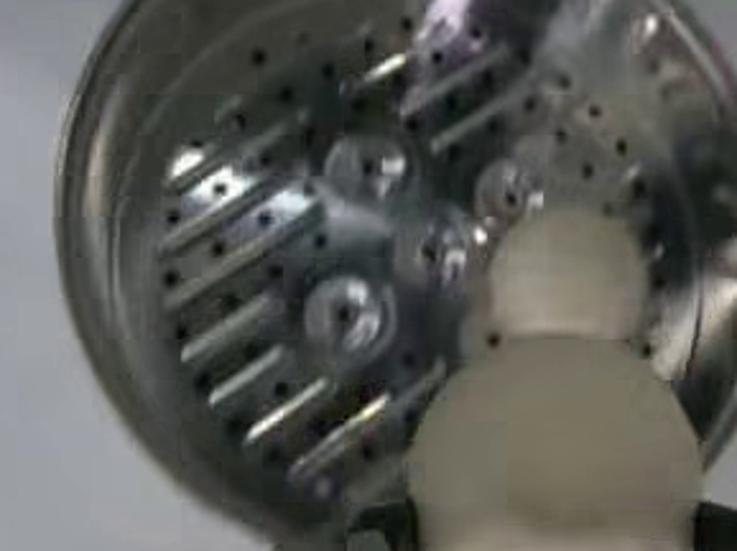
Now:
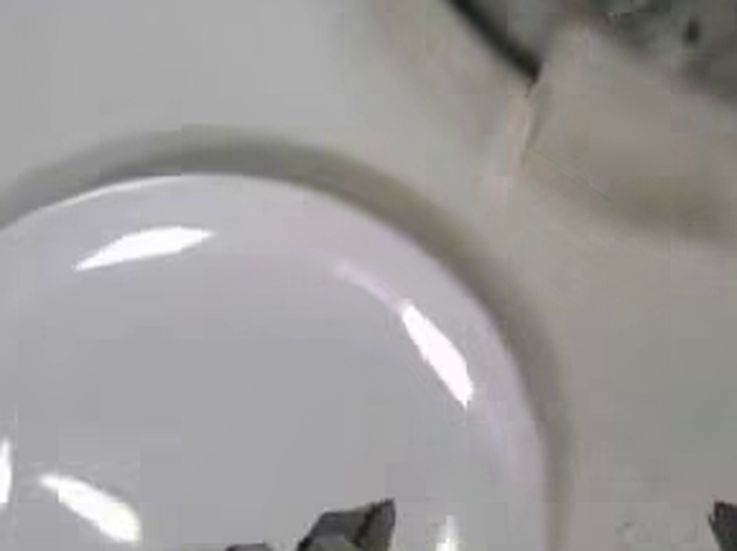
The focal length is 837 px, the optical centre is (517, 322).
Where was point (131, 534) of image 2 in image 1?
out of view
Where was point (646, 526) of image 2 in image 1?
out of view
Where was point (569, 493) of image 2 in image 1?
out of view
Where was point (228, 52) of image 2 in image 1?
[82, 494]
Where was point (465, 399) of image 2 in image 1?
out of view
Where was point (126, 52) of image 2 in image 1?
out of view
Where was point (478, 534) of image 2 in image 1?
out of view
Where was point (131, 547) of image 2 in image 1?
out of view
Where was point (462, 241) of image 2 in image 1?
out of view
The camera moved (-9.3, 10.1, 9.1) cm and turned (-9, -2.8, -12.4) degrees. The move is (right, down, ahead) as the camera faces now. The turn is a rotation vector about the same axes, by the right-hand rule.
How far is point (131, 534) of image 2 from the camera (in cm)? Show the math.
In image 1: out of view, so can't triangulate
Depth ≈ 39.6 cm
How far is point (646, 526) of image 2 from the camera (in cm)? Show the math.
In image 1: out of view, so can't triangulate
Depth ≈ 45.7 cm
